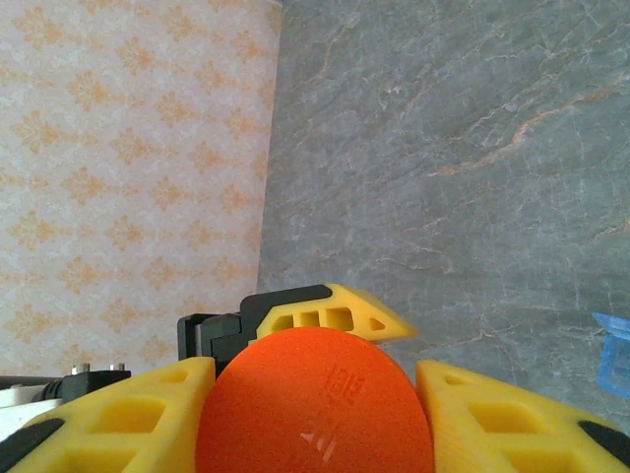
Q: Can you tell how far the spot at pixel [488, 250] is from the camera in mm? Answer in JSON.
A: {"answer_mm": 355}
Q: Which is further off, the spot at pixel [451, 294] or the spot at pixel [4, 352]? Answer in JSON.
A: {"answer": "spot at pixel [4, 352]"}
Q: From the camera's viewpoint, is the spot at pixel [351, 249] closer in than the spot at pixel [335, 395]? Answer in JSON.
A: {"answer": false}
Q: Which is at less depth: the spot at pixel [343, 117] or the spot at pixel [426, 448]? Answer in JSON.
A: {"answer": "spot at pixel [426, 448]"}
